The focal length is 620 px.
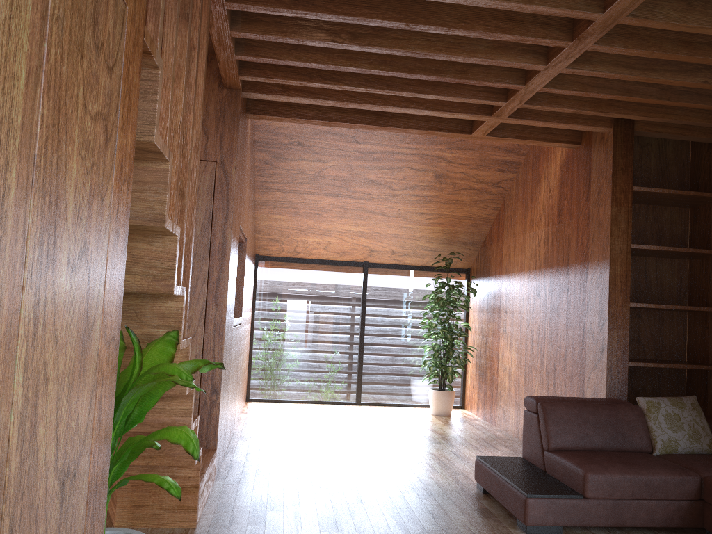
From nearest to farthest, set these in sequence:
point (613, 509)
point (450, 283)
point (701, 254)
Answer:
point (613, 509), point (701, 254), point (450, 283)

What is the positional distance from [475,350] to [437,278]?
868 mm

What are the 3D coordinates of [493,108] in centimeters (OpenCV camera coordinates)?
(80, -103, 390)

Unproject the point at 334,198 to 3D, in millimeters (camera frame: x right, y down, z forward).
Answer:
(-306, -689, 5897)

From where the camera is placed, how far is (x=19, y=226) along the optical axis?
75cm

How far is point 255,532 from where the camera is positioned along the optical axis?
276 centimetres

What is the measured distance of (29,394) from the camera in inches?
32.2

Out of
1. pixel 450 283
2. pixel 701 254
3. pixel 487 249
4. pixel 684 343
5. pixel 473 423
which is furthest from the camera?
pixel 450 283

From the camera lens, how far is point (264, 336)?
6.60m

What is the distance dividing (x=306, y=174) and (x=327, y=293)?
1583mm

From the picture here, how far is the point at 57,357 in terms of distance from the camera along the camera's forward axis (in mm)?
911

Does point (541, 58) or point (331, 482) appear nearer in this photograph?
point (541, 58)

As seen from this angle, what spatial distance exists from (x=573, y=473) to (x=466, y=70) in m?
2.17

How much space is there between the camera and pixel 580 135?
14.6 feet

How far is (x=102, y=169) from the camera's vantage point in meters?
1.07

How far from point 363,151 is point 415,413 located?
273cm

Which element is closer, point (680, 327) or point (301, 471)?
point (301, 471)

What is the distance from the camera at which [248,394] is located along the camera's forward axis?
6.51 meters

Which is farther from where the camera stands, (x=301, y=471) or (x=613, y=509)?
(x=301, y=471)

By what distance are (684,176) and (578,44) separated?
7.16 ft

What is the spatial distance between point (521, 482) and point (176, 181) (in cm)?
228

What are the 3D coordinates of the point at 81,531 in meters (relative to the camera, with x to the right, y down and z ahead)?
(-0.50, 0.46, 1.08)

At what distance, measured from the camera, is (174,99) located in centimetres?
199
